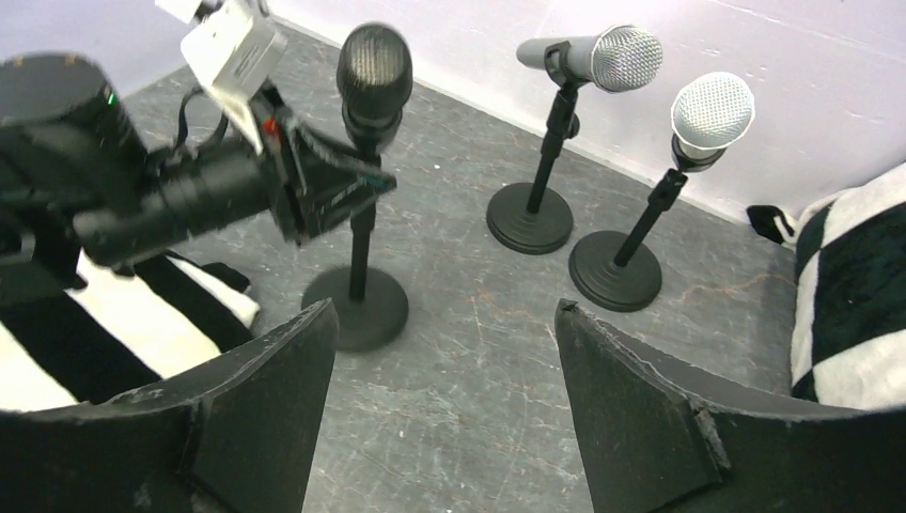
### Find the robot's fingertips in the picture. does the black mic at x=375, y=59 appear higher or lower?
Higher.

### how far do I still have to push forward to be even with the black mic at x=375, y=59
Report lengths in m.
~0.155 m.

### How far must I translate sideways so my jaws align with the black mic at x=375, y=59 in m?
Left: 0.039 m.

